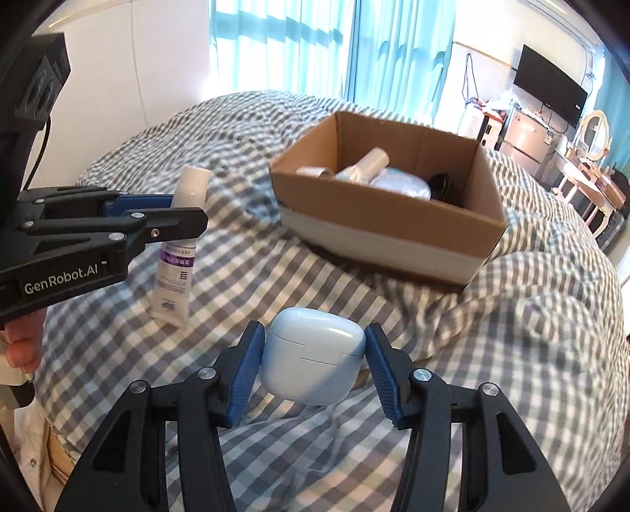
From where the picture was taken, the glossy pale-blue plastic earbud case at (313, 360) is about 10 cm away.
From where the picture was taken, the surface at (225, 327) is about 18 cm away.
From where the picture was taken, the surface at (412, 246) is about 20 cm away.
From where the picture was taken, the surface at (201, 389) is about 6 cm away.
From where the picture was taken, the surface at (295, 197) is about 22 cm away.
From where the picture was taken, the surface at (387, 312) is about 20 cm away.
